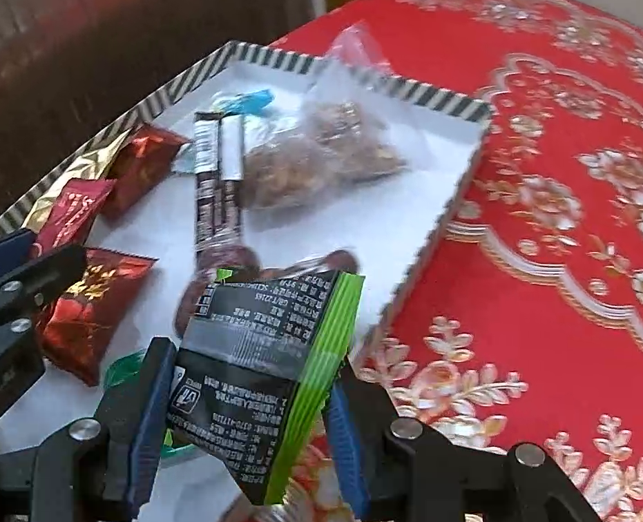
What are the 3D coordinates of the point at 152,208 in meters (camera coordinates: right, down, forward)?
(-0.107, -0.033, 0.253)

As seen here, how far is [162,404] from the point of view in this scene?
0.302 feet

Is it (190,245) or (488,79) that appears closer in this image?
(190,245)

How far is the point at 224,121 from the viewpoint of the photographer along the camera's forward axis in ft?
0.70

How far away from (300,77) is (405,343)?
0.22m

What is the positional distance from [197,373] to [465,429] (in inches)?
4.92

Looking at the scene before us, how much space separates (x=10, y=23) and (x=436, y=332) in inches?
19.77

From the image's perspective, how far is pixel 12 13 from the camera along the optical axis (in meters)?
0.32

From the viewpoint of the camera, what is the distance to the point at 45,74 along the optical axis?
388 mm

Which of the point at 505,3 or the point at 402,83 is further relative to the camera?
the point at 505,3

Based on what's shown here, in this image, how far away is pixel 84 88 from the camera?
1.451ft

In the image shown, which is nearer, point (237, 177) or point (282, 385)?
point (282, 385)

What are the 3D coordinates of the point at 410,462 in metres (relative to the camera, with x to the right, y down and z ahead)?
(0.018, 0.037, 0.072)

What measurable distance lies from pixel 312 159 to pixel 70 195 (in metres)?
0.13

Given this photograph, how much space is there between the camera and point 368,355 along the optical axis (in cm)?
18.7

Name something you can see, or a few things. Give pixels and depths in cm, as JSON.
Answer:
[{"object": "red patterned tablecloth", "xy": [594, 254], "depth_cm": 21.7}]

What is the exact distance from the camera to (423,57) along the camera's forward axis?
0.36 meters

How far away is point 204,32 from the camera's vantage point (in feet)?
1.81
